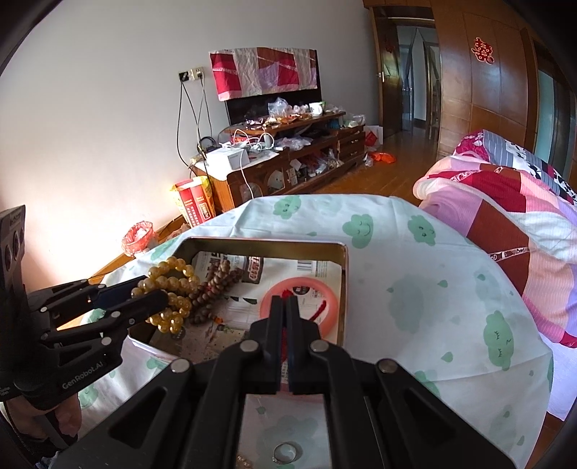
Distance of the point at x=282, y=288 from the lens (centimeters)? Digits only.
23.9

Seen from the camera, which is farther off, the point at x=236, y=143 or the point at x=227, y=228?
point at x=236, y=143

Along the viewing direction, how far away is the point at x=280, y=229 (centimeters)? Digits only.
31.7

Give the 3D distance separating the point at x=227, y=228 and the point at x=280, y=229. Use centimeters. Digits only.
8.3

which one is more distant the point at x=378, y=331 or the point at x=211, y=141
point at x=211, y=141

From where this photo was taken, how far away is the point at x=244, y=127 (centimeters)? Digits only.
126.0

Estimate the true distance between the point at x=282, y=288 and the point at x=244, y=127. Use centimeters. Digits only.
131.9

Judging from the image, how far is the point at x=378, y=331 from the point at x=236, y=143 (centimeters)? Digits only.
136.5

